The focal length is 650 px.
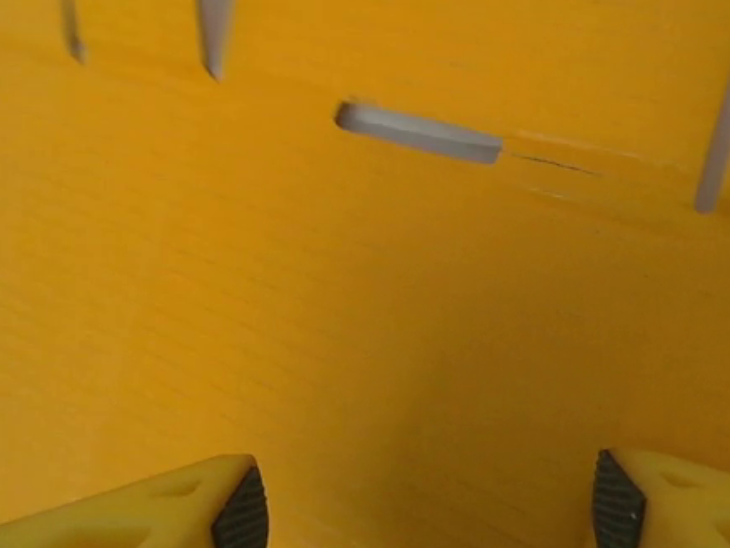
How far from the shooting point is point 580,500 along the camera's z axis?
0.103 meters

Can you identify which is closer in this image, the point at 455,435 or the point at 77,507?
the point at 77,507

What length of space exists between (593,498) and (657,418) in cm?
1.6

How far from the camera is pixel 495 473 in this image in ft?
0.359

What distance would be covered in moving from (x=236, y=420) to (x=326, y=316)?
0.090 feet

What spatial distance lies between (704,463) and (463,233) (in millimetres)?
53

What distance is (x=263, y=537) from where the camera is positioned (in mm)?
97

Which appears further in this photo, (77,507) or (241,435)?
(241,435)

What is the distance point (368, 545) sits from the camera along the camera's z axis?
117 millimetres

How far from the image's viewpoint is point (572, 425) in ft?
0.344

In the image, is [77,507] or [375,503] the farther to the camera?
[375,503]

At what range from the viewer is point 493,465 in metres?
0.110

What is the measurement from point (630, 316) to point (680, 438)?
0.065 ft

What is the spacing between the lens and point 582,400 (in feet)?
0.343

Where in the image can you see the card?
(390, 271)

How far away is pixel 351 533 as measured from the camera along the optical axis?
0.389ft

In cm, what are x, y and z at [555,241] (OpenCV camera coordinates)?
(3.2, -0.6, 10.9)

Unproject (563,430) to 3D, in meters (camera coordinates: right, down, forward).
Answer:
(0.032, 0.025, 0.105)
